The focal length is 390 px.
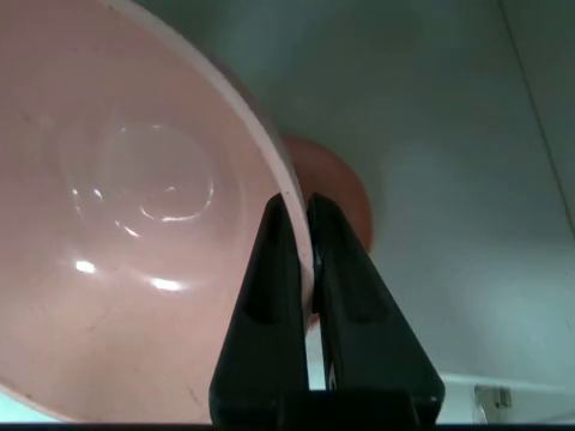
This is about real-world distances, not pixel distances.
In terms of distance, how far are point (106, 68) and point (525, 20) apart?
318 millimetres

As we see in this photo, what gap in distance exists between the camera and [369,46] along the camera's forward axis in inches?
14.00

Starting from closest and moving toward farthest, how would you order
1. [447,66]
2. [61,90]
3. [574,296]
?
[61,90] → [574,296] → [447,66]

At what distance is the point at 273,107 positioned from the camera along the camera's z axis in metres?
0.333

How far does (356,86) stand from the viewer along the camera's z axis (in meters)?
0.330

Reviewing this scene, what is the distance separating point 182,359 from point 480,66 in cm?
31.3

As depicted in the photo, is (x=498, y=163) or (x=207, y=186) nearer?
(x=207, y=186)

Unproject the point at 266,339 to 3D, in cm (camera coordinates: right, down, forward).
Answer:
(-0.4, 2.4, 7.4)

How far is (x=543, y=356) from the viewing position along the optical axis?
0.678ft

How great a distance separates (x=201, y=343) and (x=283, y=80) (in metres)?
0.262

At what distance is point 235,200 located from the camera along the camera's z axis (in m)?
0.149

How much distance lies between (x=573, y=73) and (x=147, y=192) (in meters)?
0.256

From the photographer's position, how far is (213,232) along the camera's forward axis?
0.521 feet

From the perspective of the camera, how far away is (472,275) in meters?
0.232

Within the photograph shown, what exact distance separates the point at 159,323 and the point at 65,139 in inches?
3.21

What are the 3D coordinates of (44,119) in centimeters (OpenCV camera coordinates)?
(-9.0, -3.6, 14.2)

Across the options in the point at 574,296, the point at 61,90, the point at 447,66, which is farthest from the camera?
the point at 447,66

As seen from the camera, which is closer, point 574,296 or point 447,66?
point 574,296

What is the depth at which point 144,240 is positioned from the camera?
16.6cm

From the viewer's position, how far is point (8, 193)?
0.149 metres

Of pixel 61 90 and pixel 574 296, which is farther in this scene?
pixel 574 296

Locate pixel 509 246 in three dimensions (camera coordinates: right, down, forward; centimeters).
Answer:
(13.1, 1.8, 23.6)

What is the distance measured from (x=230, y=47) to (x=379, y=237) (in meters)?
0.252
